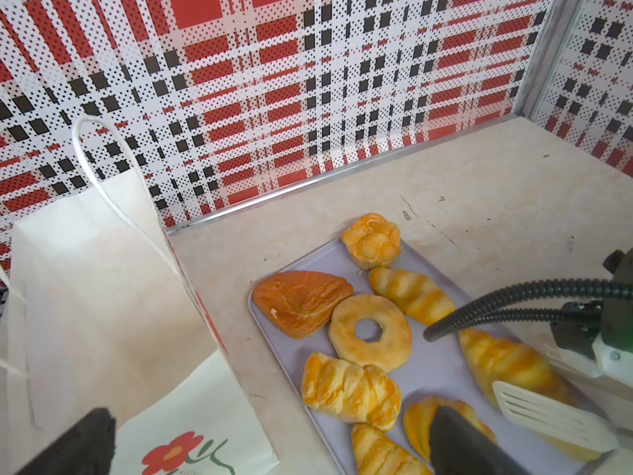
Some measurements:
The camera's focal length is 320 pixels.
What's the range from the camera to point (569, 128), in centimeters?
Roughly 77.1 centimeters.
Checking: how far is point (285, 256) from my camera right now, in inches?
21.9 inches.
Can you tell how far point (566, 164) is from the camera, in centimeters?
Roughly 67.2 centimeters from the viewpoint.
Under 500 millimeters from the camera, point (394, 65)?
No.
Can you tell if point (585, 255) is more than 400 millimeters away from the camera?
Yes.
